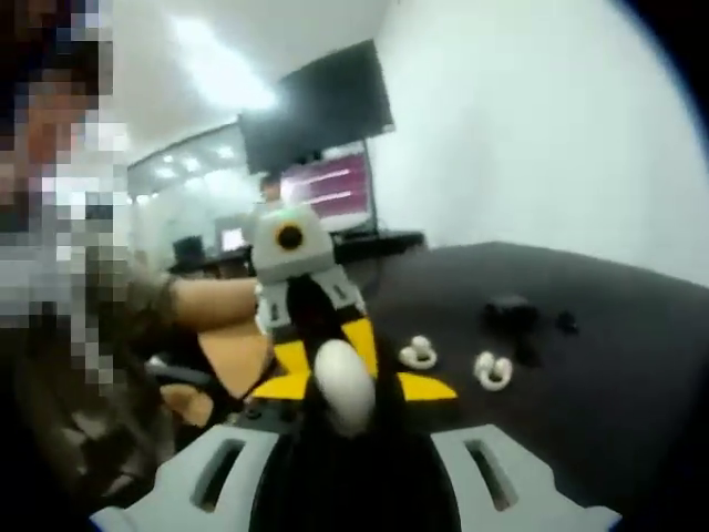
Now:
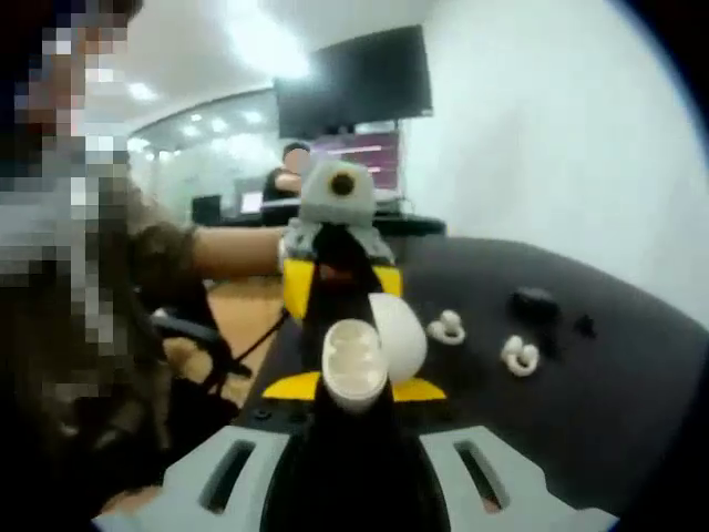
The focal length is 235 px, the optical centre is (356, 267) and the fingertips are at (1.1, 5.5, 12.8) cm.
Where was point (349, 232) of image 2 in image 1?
[314, 279]
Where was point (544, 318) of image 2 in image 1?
[517, 326]
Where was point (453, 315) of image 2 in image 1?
[423, 339]
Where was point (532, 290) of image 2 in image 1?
[504, 299]
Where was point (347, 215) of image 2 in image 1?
[305, 265]
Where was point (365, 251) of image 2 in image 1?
[331, 300]
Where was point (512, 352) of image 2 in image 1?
[484, 368]
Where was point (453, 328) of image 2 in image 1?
[424, 352]
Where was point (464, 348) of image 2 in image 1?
[437, 370]
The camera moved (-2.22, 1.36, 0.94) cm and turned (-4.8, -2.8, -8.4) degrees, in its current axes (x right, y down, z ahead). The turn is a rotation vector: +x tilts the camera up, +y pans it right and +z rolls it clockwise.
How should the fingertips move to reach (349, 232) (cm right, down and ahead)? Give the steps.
Match in image 1: (314, 279)
Lens distortion: small
With the camera's turn undone = (314, 279) rotated by (4.8, 2.8, 8.4) degrees = (326, 254)
Disparity in x = 326 - 349 = -23 px
Pixels from centre = 326 - 356 = -30 px
Depth = (focal length * move right - pixels from centre * move ahead) / disparity = (235 * (-2.22) - (-30) * 0.94) / (-23) = (-521.7 - (-28.2)) / (-23) = -493.5 / (-23) = 21.5 cm
Right of the camera = (x - centre x) * depth / focal length = (349 - 356) * 21.5 / 235 = -0.6 cm
Down from the camera = (y - centre y) * depth / focal length = (232 - 267) * 21.5 / 235 = -3.2 cm
From the fingertips = (right, down, depth) - fingertips = (-0.6, -3.2, 21.5) - (1.1, 5.5, 12.8) = (-1.7, -8.7, 8.7) cm
Would closing now pinch that exact spot? no
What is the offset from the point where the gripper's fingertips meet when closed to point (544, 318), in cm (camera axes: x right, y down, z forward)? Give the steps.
Match in image 1: (517, 326)
Lens distortion: too large to triangulate
Estimated depth: about 17.0 cm
Right of the camera: about 18.4 cm
Down from the camera: about 5.0 cm
From the fingertips = (right, down, depth) - fingertips = (18.4, 5.0, 17.0) - (1.1, 5.5, 12.8) = (17.3, -0.5, 4.2) cm
Would closing now pinch that exact spot? no
